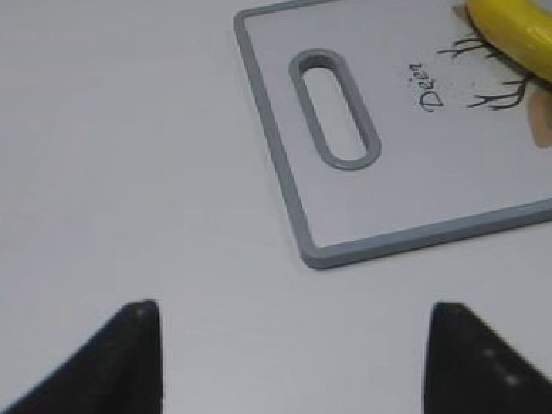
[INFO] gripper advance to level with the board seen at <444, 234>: 0.253 metres
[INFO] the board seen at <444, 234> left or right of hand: right
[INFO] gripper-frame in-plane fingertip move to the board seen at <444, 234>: right 0.089 metres; down 0.100 metres
